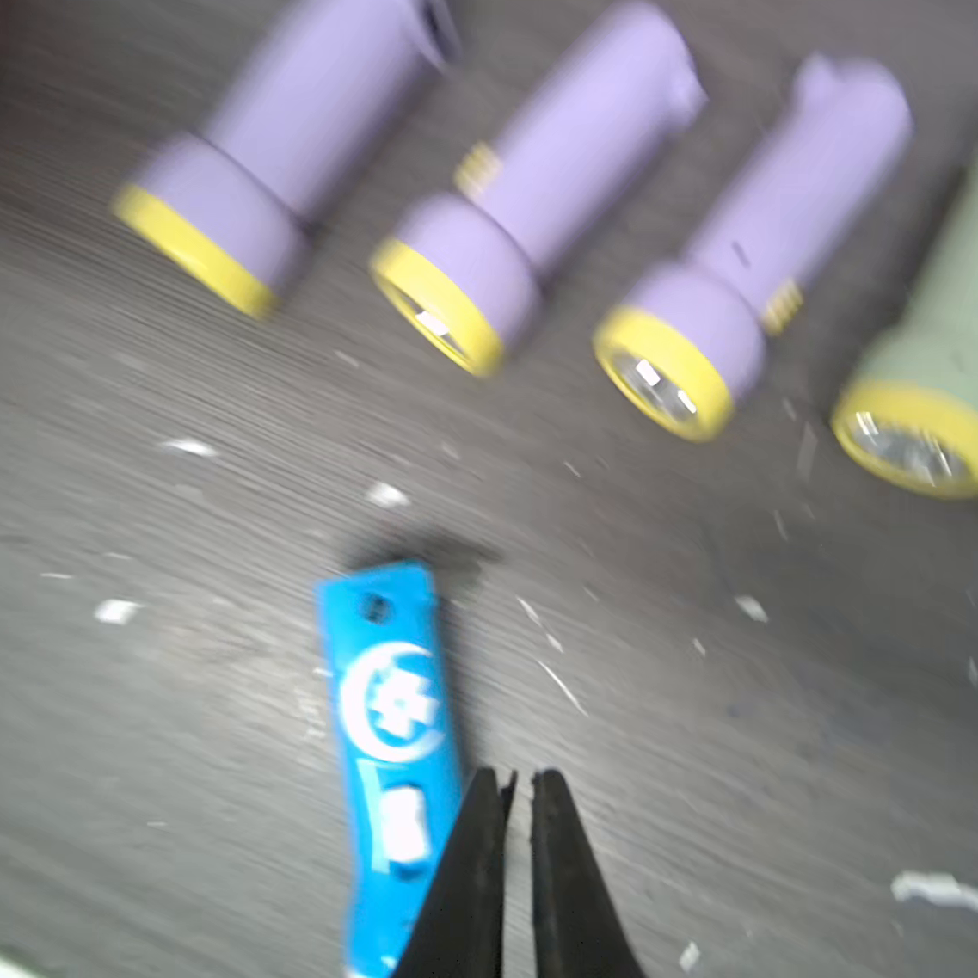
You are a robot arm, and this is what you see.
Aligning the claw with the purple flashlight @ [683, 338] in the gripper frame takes 4.2 cm right and 4.5 cm up.
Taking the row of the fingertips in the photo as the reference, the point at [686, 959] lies below it.
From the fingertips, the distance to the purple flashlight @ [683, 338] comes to 11.7 cm.
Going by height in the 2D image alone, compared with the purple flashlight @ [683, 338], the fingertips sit lower.
